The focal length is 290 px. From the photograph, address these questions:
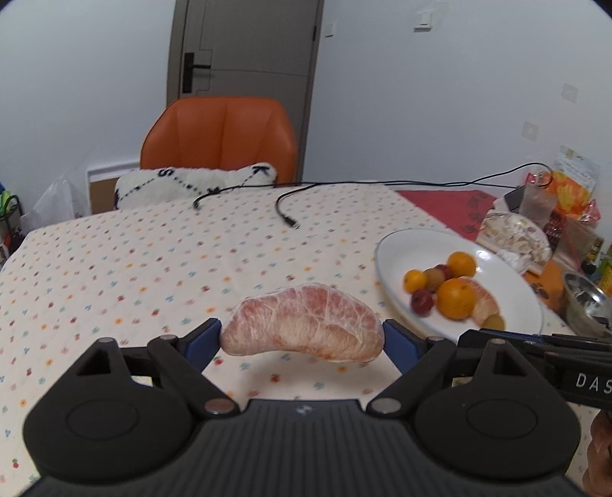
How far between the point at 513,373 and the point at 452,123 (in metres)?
1.05

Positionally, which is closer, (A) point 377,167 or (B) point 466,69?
(B) point 466,69

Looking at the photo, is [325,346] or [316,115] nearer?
[325,346]

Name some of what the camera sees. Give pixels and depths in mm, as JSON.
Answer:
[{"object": "white cushion", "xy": [195, 184], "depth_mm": 724}, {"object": "red mat", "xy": [444, 207], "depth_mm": 567}, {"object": "plate", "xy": [398, 245], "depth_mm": 320}, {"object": "orange chair", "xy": [220, 134], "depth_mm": 803}, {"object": "peeled pink pomelo segment", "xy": [304, 325], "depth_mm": 140}, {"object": "flowered tablecloth", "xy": [153, 275], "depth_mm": 271}]

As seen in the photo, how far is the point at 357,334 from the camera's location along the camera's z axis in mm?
138

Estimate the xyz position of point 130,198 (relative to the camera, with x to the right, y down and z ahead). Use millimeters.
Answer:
(-471, -157, 658)

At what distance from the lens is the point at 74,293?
22.6 cm

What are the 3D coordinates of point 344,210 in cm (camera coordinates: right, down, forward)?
(6.7, -7.6, 46.4)

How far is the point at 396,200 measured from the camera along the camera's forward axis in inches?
21.14

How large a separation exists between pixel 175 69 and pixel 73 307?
1.48 meters

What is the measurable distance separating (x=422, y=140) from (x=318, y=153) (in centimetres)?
78.7

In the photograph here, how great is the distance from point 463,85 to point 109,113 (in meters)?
1.64

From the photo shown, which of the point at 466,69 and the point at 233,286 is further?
the point at 466,69

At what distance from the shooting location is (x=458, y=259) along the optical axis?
30.1 centimetres

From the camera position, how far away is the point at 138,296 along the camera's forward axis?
24.4 centimetres

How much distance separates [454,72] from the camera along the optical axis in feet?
2.52

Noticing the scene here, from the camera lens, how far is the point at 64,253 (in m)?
0.28

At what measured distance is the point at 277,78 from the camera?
145.2 centimetres
